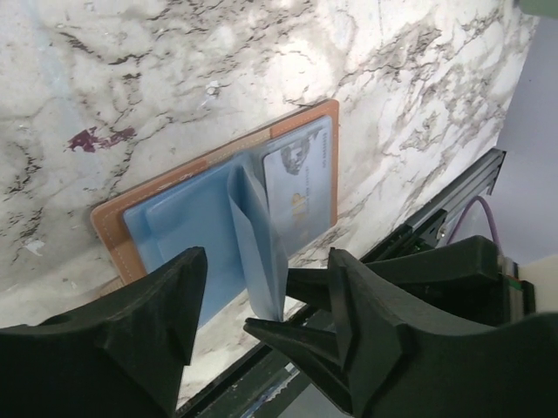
Q1. Looking at this photo, what's the depth of the spot at pixel <72, 392>? No need to be exact. Don't use digits.
A1. six centimetres

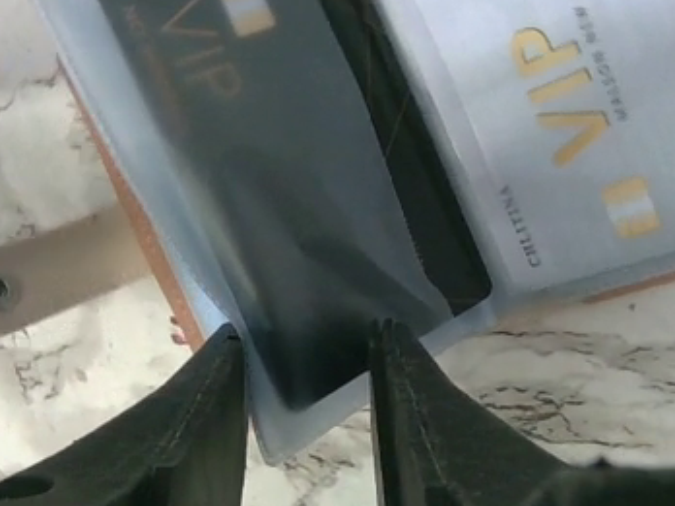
Q2. Looking at this photo, what's the depth of the spot at pixel <152, 140>? No need to be exact. Don't use digits.
A2. thirteen centimetres

